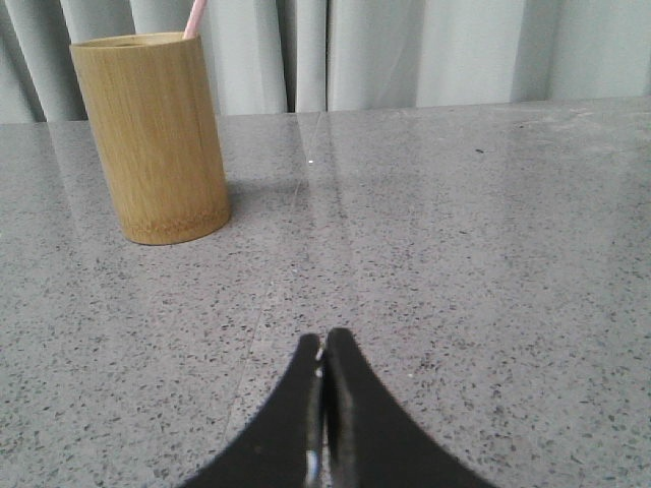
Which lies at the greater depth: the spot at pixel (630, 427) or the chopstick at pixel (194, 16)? My answer is the chopstick at pixel (194, 16).
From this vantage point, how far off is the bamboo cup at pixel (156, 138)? About 0.307 m.
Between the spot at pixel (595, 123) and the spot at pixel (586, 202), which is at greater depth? The spot at pixel (595, 123) is farther.
